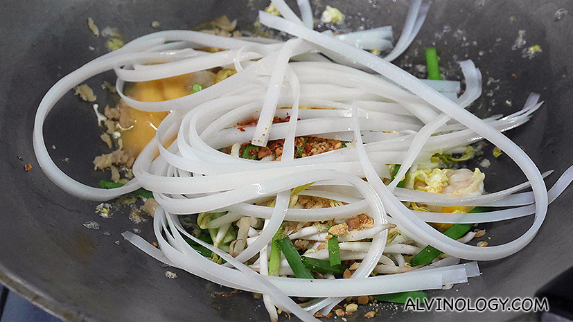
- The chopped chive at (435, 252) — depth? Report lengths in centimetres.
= 28.1
